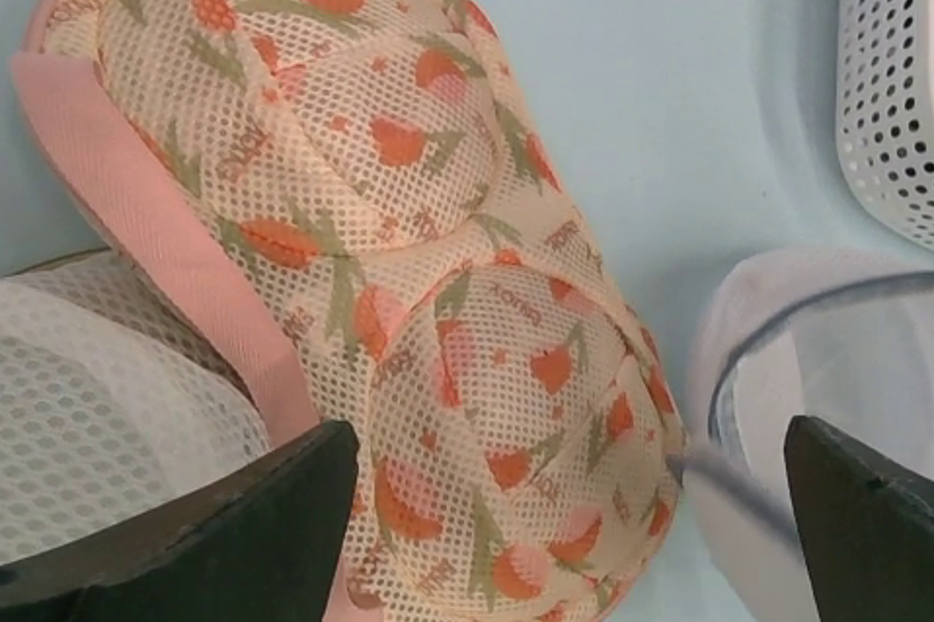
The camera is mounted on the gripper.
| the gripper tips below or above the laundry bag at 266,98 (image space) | below |
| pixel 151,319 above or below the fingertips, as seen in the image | above |
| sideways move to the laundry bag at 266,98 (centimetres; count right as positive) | -9.6 |
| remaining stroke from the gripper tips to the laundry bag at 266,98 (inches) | 5.1 |
